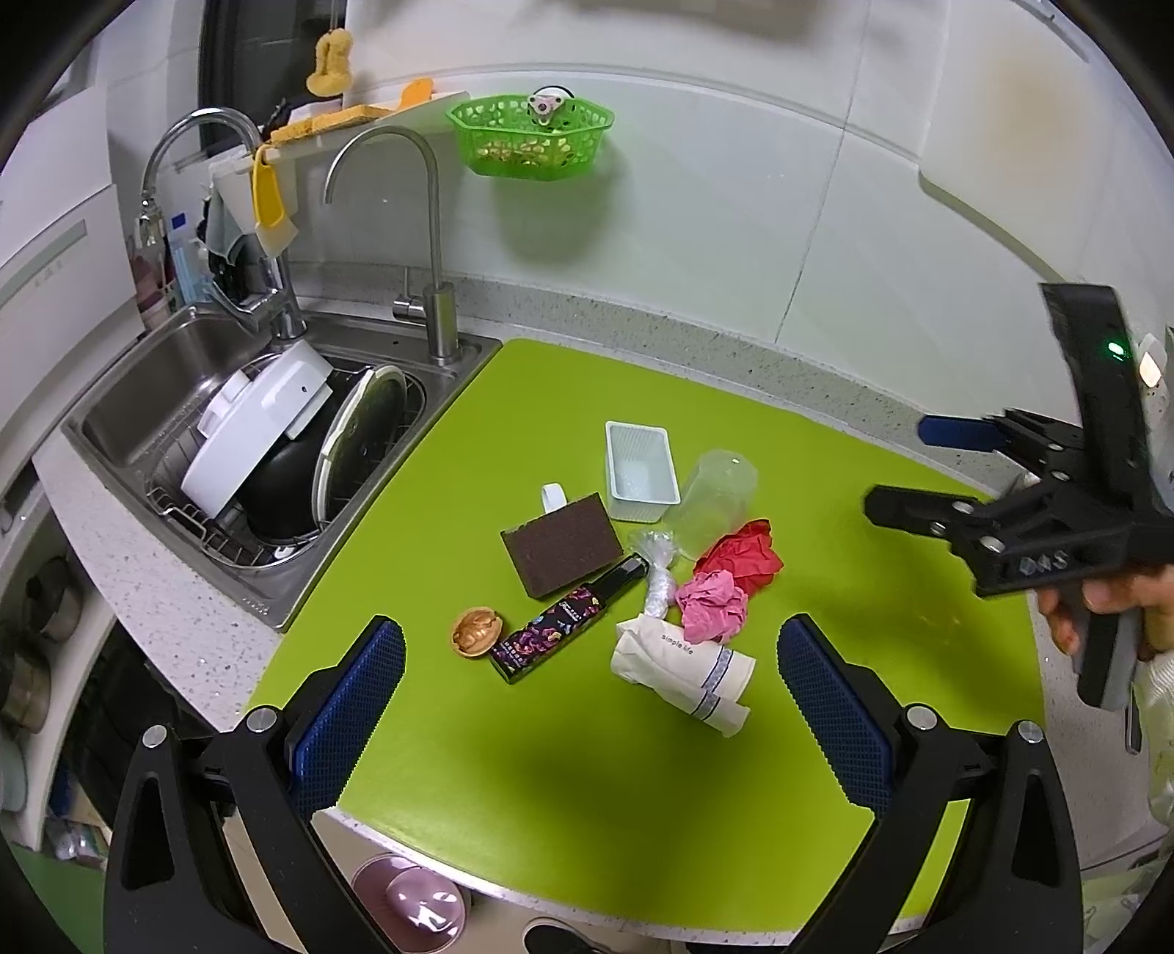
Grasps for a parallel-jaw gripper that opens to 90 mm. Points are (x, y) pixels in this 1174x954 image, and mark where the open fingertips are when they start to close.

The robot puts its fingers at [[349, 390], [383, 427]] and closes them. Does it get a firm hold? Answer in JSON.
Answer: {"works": true}

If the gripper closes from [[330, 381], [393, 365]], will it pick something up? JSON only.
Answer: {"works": false, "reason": "misses"}

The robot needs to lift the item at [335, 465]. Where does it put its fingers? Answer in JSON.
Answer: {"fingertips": [[327, 423], [399, 404]]}

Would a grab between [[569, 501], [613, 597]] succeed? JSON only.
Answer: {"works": true}

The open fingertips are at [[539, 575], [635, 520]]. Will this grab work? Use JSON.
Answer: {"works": false, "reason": "finger_hits_object"}

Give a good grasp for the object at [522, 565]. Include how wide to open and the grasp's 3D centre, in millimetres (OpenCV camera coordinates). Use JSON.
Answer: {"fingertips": [[506, 582], [627, 554]], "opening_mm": 89, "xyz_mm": [-16, 50, 311]}

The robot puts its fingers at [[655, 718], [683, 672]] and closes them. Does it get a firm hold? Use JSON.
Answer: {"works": true}

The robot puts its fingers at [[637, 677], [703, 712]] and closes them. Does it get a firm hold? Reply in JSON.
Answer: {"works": false, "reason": "too_narrow"}

